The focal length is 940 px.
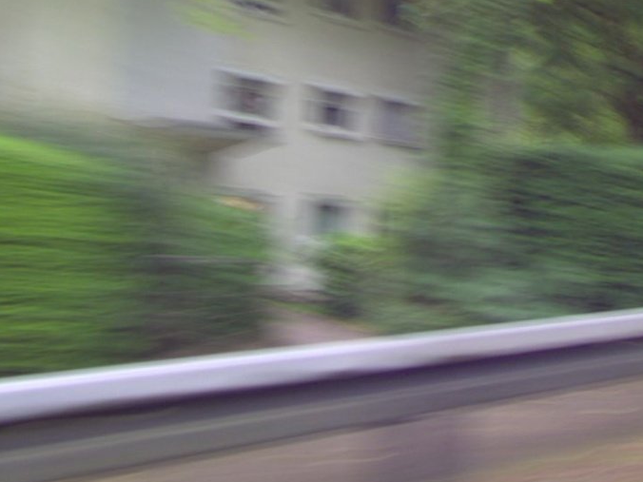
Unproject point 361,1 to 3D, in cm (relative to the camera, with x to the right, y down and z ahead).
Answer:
(103, -567, 2292)

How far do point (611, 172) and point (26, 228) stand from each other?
546 centimetres

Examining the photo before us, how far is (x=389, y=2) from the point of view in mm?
23435

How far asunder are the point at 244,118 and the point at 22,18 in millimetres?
5541

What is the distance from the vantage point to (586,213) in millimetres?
8242

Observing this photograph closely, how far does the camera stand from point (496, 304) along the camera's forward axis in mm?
7411

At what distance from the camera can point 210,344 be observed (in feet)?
27.8

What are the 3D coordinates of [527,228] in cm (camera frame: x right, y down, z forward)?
(184, -10, 826)

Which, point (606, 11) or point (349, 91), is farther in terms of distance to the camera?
point (349, 91)

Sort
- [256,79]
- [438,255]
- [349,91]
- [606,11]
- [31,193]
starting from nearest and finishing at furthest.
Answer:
1. [31,193]
2. [438,255]
3. [606,11]
4. [256,79]
5. [349,91]

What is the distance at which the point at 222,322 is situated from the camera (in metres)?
8.89

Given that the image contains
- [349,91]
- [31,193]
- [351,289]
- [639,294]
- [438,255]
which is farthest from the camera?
[349,91]

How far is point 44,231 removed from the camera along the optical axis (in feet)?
16.3

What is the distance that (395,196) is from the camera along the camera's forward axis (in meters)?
9.79

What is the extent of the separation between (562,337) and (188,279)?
122 inches

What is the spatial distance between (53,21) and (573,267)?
41.3ft

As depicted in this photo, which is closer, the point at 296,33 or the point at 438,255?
the point at 438,255

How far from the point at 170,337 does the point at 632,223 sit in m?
4.24

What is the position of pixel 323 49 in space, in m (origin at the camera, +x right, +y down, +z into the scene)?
(0.08, -4.36, 22.22)

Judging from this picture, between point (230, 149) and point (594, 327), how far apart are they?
12309 mm

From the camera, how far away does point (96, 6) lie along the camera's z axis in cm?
1804

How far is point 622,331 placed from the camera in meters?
8.32

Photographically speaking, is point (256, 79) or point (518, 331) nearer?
point (518, 331)
